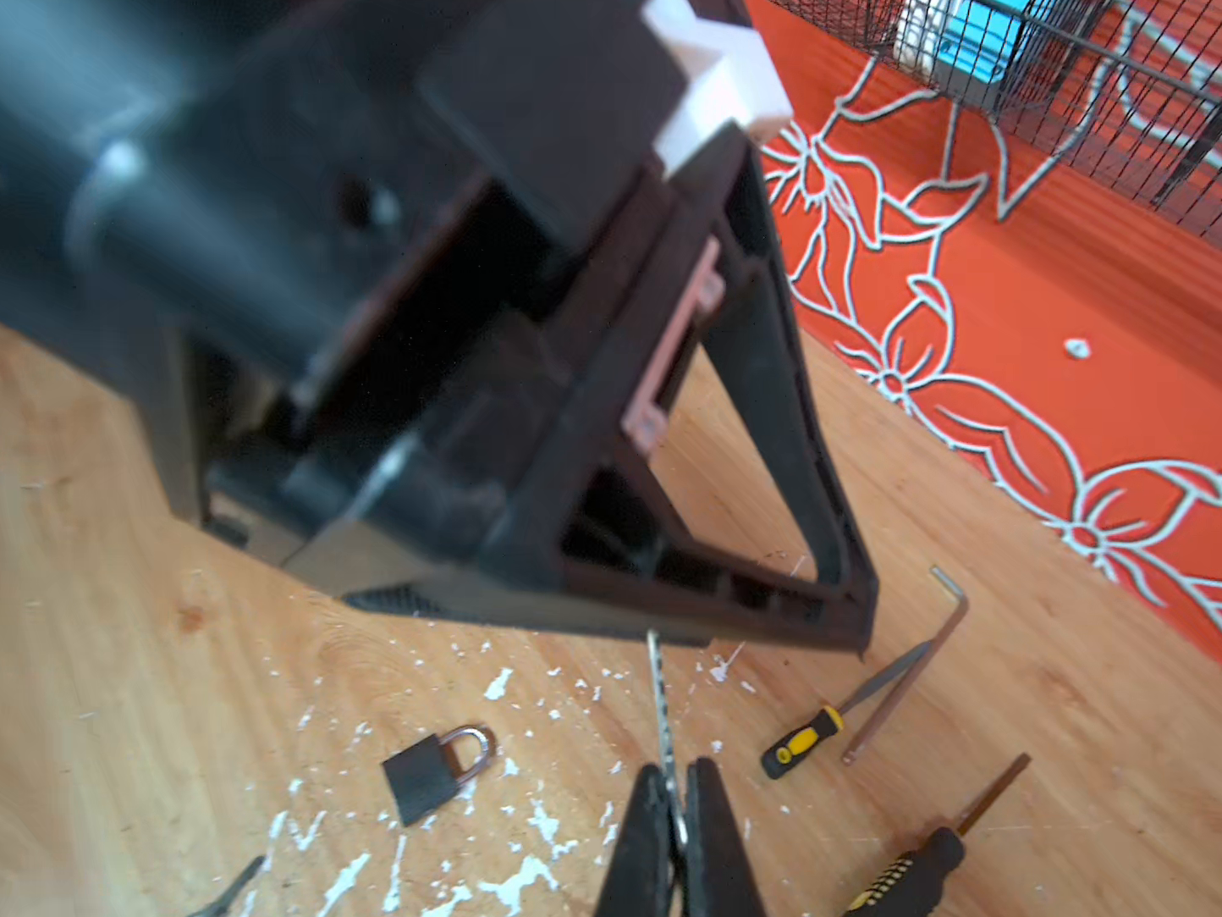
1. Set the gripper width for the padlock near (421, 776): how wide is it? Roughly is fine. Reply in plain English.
Side to side, the width of the padlock near (421, 776) is about 3 cm.
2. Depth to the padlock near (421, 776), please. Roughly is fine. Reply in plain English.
The distance between the lens and the padlock near (421, 776) is 30 cm.
